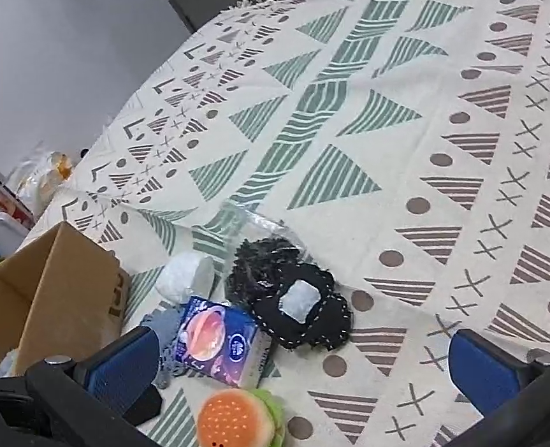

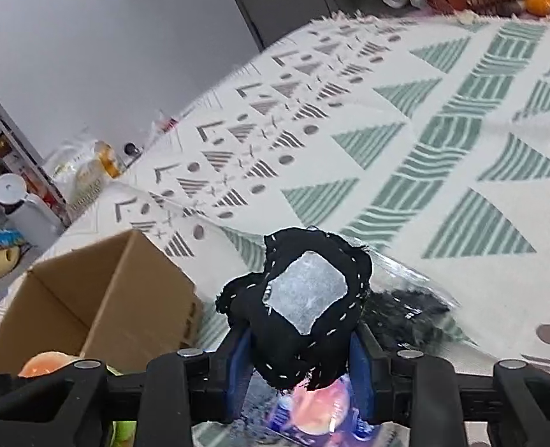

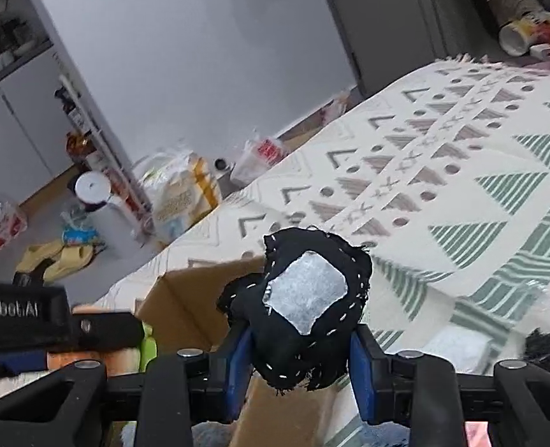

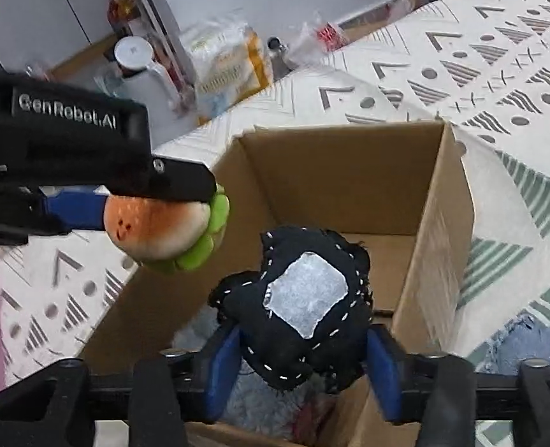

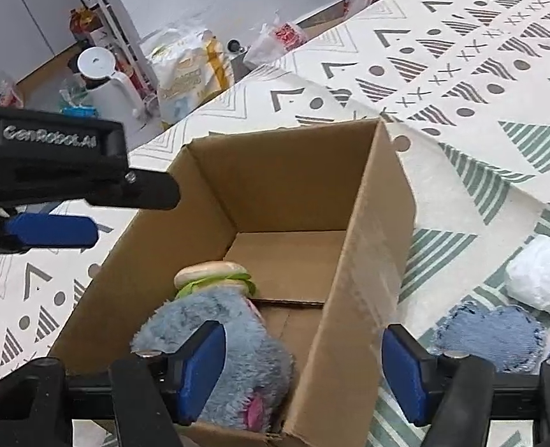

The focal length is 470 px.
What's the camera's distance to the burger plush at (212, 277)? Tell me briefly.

The camera is 12 in from the burger plush at (212, 277).

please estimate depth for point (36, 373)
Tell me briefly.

I'd say 3 in.

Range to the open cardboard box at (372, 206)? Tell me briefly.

Around 10 in.

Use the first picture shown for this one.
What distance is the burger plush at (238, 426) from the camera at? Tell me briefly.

The camera is 11 in from the burger plush at (238, 426).

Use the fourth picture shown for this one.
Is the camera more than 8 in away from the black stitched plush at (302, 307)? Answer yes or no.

no

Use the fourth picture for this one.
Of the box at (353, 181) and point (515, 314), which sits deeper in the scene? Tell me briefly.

Looks like the box at (353, 181).

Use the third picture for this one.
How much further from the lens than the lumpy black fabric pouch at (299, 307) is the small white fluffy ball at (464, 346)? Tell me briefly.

Depth difference is 7 in.

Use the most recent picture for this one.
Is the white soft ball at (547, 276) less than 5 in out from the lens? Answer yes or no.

no

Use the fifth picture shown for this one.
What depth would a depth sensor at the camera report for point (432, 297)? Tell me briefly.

About 11 in.

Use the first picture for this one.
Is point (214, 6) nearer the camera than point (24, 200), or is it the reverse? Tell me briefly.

That would be point (24, 200).

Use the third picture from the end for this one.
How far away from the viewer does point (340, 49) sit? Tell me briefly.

The camera is 69 in from point (340, 49).

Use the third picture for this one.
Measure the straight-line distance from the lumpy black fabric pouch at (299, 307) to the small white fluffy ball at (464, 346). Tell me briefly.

I get 8 in.

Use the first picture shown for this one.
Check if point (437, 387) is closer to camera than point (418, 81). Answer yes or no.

yes

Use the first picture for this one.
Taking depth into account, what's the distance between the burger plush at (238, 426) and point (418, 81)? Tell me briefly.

Roughly 13 in.

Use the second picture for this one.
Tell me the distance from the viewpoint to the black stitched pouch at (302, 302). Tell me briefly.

About 5 in from the camera.

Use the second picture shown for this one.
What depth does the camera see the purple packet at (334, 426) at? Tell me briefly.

Depth: 10 in.

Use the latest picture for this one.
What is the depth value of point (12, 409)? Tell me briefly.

Approximately 3 in.

